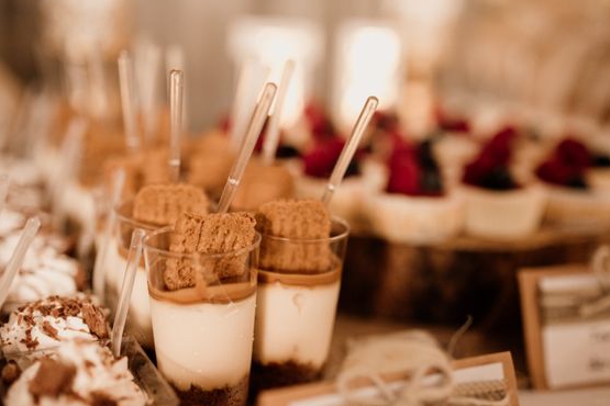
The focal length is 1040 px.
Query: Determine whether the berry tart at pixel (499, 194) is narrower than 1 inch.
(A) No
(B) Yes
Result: A
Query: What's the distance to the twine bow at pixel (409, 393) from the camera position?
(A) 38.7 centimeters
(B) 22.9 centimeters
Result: A
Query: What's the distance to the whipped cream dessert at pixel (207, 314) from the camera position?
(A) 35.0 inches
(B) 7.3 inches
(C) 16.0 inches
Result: C
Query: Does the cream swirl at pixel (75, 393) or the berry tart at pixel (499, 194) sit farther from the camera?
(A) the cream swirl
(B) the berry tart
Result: B
